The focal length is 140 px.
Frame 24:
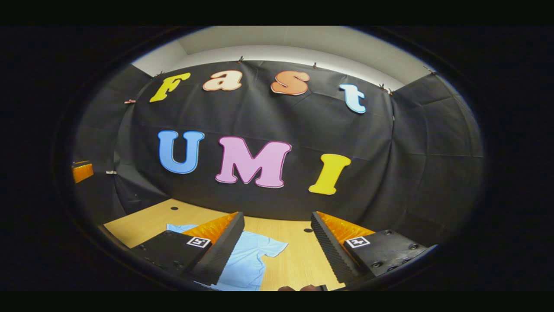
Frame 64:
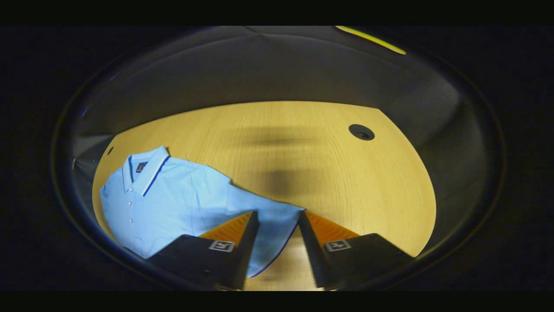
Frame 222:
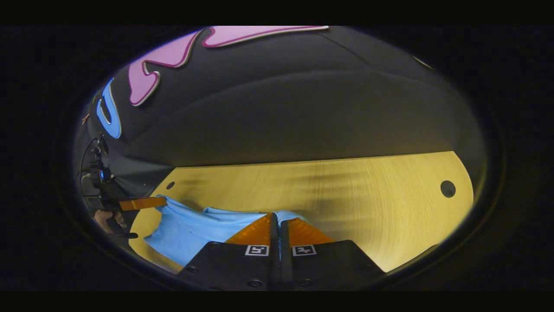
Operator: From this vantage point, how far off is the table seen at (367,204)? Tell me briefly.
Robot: Close to 21.0 centimetres.
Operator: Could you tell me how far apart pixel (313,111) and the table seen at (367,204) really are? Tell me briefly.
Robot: About 21.6 centimetres, straight-line.
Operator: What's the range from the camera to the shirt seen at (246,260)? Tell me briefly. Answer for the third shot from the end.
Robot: 44.0 centimetres from the camera.
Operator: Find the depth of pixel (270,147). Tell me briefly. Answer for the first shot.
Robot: Close to 67.2 centimetres.
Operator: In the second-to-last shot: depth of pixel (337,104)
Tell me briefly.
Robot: Approximately 34.7 centimetres.
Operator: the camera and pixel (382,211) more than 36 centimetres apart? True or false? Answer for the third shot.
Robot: false
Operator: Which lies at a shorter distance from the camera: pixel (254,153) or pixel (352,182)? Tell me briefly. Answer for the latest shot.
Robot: Pixel (352,182) is nearer.
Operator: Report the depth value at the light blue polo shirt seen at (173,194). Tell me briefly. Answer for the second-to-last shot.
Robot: About 17.2 centimetres.
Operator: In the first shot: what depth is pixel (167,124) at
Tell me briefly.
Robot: It's 61.5 centimetres away.
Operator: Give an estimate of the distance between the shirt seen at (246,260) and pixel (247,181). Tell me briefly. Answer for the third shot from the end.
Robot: Approximately 45.0 centimetres.
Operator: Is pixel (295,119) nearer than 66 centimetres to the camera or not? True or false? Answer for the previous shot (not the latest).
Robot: true
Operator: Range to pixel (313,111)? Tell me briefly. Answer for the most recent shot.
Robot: Pixel (313,111) sits about 20.7 centimetres away.
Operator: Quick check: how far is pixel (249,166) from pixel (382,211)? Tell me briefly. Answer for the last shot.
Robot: Best guess: 37.8 centimetres.
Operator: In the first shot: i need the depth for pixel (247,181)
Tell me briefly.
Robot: Roughly 70.5 centimetres.
